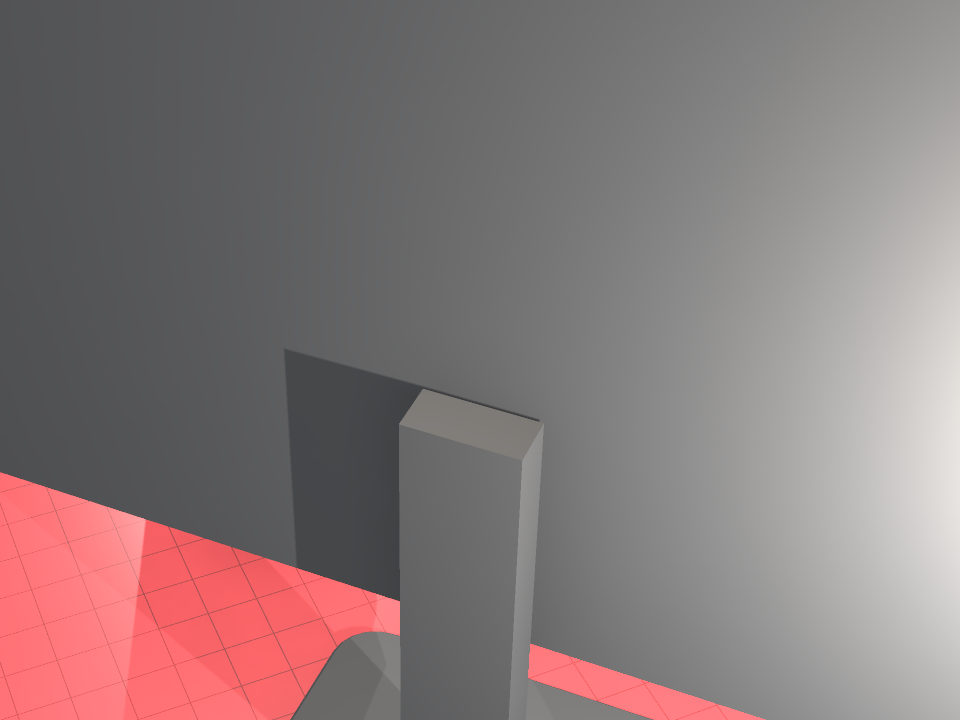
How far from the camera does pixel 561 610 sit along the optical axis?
81.4 cm

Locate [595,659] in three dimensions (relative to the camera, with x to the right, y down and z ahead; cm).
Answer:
(5.3, 13.8, 82.5)

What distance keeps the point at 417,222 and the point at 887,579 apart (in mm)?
238

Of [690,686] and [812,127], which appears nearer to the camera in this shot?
[812,127]

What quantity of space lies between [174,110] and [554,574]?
0.263m

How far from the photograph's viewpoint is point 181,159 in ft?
2.428

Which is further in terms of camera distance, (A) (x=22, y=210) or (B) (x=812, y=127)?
(A) (x=22, y=210)

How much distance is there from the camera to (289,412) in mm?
806

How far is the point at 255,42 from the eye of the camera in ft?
2.260

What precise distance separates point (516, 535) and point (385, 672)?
0.264m

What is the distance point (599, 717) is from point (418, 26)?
1.490 feet

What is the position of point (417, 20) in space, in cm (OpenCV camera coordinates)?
(-2.3, -12.4, 65.4)

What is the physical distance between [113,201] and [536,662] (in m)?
0.390

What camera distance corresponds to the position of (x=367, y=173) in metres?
0.706

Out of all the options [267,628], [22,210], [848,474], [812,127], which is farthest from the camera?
[267,628]

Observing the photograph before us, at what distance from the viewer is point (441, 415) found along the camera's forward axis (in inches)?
29.50

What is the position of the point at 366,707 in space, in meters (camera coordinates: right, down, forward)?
(-0.062, 0.188, 0.972)

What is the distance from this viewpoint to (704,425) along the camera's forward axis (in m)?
0.716

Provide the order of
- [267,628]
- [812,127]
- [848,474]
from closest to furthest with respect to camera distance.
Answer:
[812,127]
[848,474]
[267,628]

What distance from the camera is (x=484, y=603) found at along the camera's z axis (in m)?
0.790

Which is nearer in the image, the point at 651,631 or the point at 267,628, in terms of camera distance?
the point at 651,631

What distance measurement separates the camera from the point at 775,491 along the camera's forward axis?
72.2cm

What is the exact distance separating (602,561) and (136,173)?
0.261 meters
